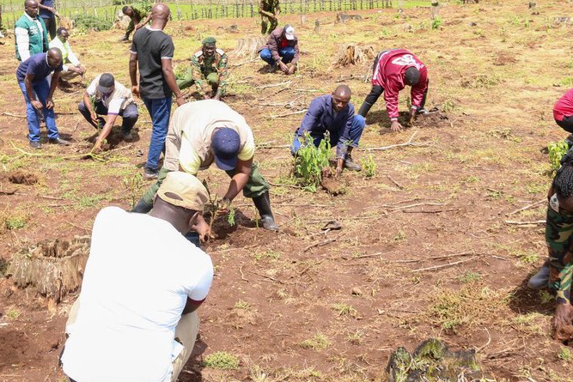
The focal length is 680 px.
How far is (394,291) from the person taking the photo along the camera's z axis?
541 cm

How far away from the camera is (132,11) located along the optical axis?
15.9 metres

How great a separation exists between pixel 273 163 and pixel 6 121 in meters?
4.85

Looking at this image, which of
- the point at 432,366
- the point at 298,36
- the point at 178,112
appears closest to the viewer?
the point at 432,366

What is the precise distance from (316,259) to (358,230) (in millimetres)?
751

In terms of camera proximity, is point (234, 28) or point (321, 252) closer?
point (321, 252)

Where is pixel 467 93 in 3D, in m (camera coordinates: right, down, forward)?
(3.12, -1.70, 11.97)

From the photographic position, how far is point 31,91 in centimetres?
885

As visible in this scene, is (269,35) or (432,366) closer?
(432,366)

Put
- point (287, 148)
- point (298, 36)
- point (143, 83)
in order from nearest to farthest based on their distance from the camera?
point (143, 83) → point (287, 148) → point (298, 36)

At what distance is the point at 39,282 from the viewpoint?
16.6 feet

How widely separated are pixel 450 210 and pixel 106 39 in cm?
1565

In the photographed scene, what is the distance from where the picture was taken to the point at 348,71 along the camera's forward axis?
13594 mm

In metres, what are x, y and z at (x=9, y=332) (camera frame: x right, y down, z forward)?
(-1.94, 0.99, 4.70)

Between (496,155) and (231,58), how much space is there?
798 centimetres

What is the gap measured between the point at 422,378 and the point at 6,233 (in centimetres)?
419

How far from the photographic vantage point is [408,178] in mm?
7905

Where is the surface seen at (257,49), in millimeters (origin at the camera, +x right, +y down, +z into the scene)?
(-677, -3257, 15478)

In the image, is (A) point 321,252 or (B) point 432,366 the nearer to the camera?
(B) point 432,366

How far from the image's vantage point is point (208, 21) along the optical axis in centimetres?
2616

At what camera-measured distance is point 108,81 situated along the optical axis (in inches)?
336

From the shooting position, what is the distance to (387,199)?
7.28 meters

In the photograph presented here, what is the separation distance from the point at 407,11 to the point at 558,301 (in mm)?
22002
